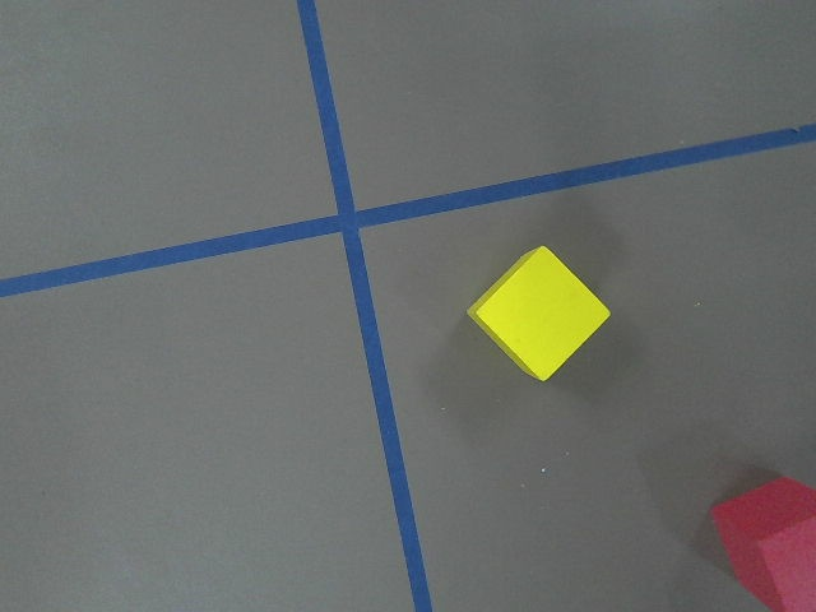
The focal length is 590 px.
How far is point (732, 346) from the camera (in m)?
0.347
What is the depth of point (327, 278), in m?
0.344
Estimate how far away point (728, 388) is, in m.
0.348
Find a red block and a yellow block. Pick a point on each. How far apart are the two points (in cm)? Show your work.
Red block: at (766, 525), depth: about 30.9 cm
Yellow block: at (539, 313), depth: about 29.6 cm
Difference in the image plane: about 16.6 cm
Depth difference = 30.9 - 29.6 = 1.3 cm
Total distance = sqrt(difference in the image plane^2 + depth difference^2) = sqrt(16.6^2 + 1.3^2) = 16.7 cm
